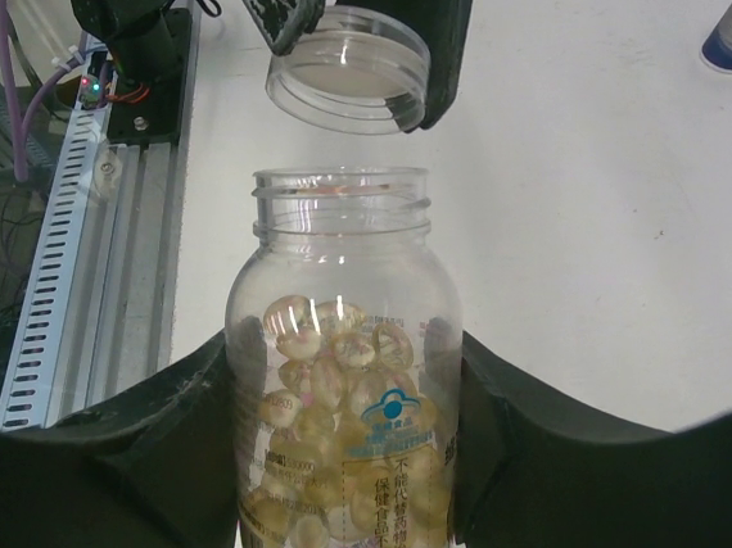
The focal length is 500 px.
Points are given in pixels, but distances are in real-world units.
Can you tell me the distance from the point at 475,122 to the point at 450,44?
0.377m

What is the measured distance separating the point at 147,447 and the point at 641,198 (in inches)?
18.69

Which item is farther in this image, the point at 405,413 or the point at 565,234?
the point at 565,234

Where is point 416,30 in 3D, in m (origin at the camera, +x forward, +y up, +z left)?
(0.129, 0.064, -0.013)

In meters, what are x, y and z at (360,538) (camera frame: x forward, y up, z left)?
(0.093, -0.049, 0.001)

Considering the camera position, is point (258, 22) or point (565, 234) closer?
point (258, 22)

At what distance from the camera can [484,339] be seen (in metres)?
0.382

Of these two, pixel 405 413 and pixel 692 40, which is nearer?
pixel 405 413

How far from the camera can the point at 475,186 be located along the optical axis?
17.70 inches

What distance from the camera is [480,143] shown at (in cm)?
47.5

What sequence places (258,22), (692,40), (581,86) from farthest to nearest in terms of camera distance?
1. (692,40)
2. (581,86)
3. (258,22)

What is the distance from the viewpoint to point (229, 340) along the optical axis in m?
0.104

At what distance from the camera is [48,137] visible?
0.498 meters

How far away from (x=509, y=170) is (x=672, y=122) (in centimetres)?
17.7

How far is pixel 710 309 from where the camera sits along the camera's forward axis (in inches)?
15.48

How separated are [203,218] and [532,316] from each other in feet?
0.940

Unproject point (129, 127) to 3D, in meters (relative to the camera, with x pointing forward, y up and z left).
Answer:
(0.478, 0.143, 0.232)

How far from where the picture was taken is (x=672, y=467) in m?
0.045

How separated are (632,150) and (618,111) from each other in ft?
0.170

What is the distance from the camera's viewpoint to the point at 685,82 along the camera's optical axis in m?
0.514

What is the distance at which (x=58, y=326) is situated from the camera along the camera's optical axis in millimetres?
388

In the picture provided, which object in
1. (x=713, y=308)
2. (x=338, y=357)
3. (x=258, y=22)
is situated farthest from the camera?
(x=713, y=308)

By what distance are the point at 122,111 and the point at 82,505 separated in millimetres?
520
